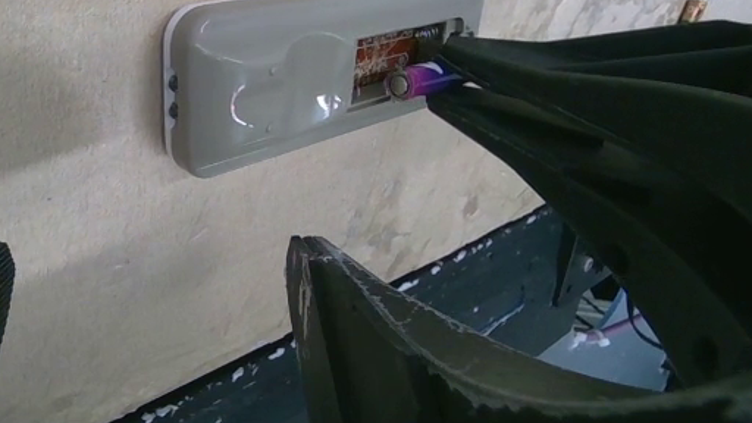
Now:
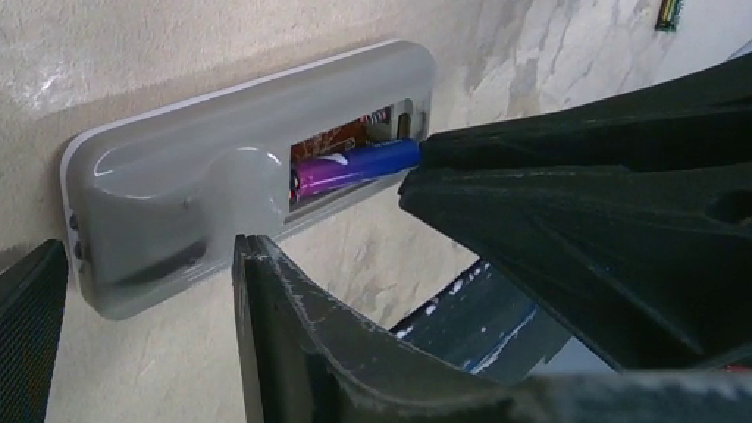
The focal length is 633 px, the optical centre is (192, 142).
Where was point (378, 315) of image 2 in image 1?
[393, 260]
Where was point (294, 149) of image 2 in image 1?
[358, 51]
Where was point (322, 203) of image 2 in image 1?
[377, 107]
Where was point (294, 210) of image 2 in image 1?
[355, 103]
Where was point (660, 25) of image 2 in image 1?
hidden
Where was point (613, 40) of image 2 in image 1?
hidden
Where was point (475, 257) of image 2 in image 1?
[482, 231]
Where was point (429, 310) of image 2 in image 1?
[434, 270]
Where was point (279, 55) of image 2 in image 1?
out of view
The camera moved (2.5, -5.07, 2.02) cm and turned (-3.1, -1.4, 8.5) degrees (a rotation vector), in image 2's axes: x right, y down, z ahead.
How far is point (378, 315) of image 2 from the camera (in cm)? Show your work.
In image 1: (393, 260)
Lens distortion: small
Without the rotation = (393, 260) rotated by (3.1, 1.4, -8.5) degrees = (421, 194)
Shift in y = 194 - 315 = -121 px
Pixels from centre = 194 - 142 = 52 px
Depth = (focal length · move down - pixels from centre · move ahead) / shift = (633 · (-5.07) - 52 · 2.02) / (-121) = (-3209.31 - 105.04) / (-121) = -3314.35 / (-121) = 27.4 cm
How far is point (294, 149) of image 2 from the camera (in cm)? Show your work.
In image 1: (358, 51)
Lens distortion: small
Without the rotation = (358, 51) rotated by (3.1, 1.4, -8.5) degrees = (358, -10)
Shift in y = -10 - 149 = -159 px
Pixels from centre = -10 - 142 = -152 px
Depth = (focal length · move down - pixels from centre · move ahead) / shift = (633 · (-5.07) - (-152) · 2.02) / (-159) = (-3209.31 - (-307.04)) / (-159) = -2902.27 / (-159) = 18.3 cm
